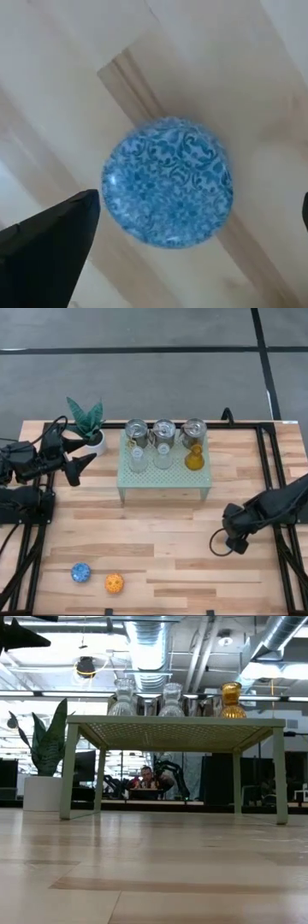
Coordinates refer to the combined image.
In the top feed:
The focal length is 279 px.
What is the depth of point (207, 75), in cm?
14.5
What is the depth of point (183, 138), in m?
0.120
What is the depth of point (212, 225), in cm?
12.8
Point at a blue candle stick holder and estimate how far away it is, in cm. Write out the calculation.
Position in the image: (166, 181)
Edge pixels: (124, 139), (216, 231)
Size in pixels = sqrt((216 - 124)^2 + (231 - 139)^2) = 130 px
Actual size ≈ 6.0 cm
Depth = focal length * actual size / size in pixels = 279 * 6.0 / 130 = 12.9 cm
